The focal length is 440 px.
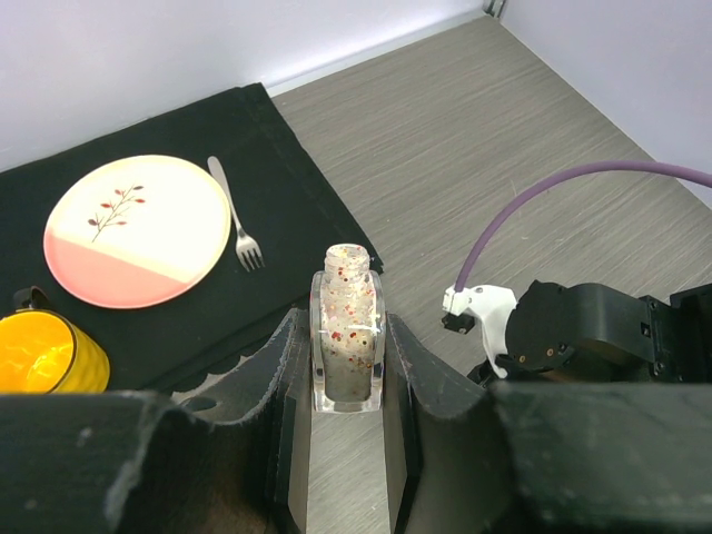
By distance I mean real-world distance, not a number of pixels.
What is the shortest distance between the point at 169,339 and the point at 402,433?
43.7 cm

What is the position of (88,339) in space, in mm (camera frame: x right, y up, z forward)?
(-253, -66, 408)

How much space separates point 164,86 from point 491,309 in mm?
508

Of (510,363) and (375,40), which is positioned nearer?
(510,363)

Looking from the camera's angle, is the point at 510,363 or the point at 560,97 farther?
the point at 560,97

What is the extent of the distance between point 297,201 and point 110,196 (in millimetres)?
227

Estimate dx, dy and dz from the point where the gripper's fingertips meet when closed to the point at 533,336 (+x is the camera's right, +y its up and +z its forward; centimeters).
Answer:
(11.0, -2.2, 11.3)

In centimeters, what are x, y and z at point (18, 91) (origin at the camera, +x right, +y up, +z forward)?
(-37.6, 19.7, 47.9)

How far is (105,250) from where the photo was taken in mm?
497

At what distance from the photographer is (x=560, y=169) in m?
0.633

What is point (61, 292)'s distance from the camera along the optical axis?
1.560ft

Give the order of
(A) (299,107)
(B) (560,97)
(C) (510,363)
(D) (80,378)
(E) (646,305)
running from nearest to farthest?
(E) (646,305), (C) (510,363), (D) (80,378), (A) (299,107), (B) (560,97)

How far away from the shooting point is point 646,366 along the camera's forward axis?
234 millimetres

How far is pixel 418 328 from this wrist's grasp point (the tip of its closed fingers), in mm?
365

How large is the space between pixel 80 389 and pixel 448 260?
414mm

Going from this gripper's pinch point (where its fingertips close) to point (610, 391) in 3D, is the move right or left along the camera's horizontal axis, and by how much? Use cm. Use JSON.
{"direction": "right", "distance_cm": 2.3}

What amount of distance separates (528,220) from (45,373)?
588 mm

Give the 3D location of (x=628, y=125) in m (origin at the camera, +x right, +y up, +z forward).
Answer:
(0.443, 0.236, 0.706)

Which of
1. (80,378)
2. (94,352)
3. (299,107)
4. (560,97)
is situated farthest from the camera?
(560,97)

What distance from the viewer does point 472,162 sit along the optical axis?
62.3cm

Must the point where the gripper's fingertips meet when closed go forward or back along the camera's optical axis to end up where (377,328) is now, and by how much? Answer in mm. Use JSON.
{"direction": "back", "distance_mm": 32}

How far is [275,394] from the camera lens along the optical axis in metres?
0.081

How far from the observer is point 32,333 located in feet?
1.320

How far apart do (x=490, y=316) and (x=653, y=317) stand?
113mm

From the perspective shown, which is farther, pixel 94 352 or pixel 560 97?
pixel 560 97

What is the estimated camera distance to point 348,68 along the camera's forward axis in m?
0.687

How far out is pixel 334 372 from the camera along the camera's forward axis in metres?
0.118
